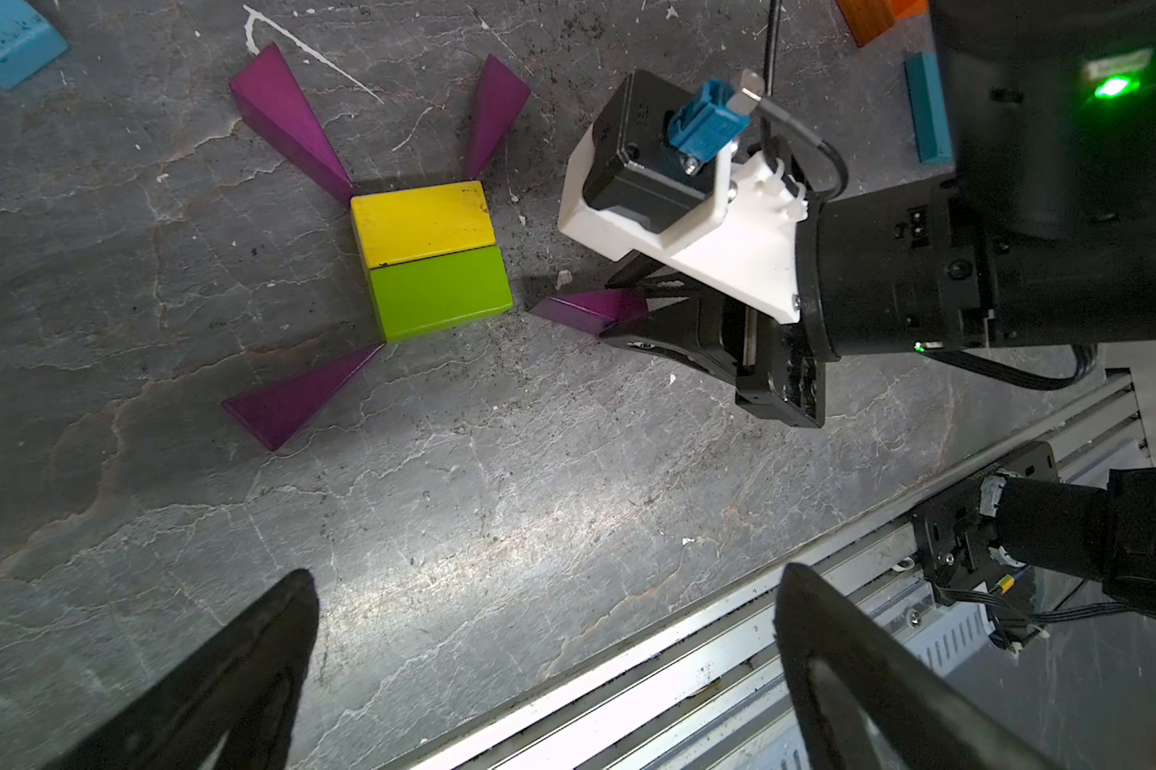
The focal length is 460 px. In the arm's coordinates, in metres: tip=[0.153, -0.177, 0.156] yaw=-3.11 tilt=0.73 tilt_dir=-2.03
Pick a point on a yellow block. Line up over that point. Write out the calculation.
Yellow block: pixel (412, 224)
Where the gripper would land: (434, 494)
Gap right in the image ≈ -0.018 m
Gap up in the image ≈ 0.115 m
Image right, in the arm's axes = (cos(yaw), sin(yaw)) = (cos(-3.11), sin(-3.11)) = (-1.000, -0.032)
Image up, in the arm's axes = (-sin(yaw), cos(yaw)) = (0.032, -1.000)
Move = gap right × image right + gap up × image up = -0.018 × (-1.000, -0.032) + 0.115 × (0.032, -1.000) = (0.022, -0.114) m
Goal = tip + move = (0.153, -0.177) + (0.022, -0.114) = (0.175, -0.291) m
Distance to move = √(0.022² + (-0.114)²) = 0.116 m
Already lined up (within 0.02 m)? 0.116 ≥ 0.02, so no
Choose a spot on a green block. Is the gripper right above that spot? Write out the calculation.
Green block: pixel (431, 293)
Where the gripper would land: (434, 494)
Gap right in the image ≈ -0.009 m
Gap up in the image ≈ 0.086 m
Image right, in the arm's axes = (cos(yaw), sin(yaw)) = (cos(-3.11), sin(-3.11)) = (-1.000, -0.032)
Image up, in the arm's axes = (-sin(yaw), cos(yaw)) = (0.032, -1.000)
Move = gap right × image right + gap up × image up = -0.009 × (-1.000, -0.032) + 0.086 × (0.032, -1.000) = (0.012, -0.086) m
Goal = tip + move = (0.153, -0.177) + (0.012, -0.086) = (0.165, -0.263) m
Distance to move = √(0.012² + (-0.086)²) = 0.087 m
Lined up (within 0.02 m)? 0.087 ≥ 0.02, so no
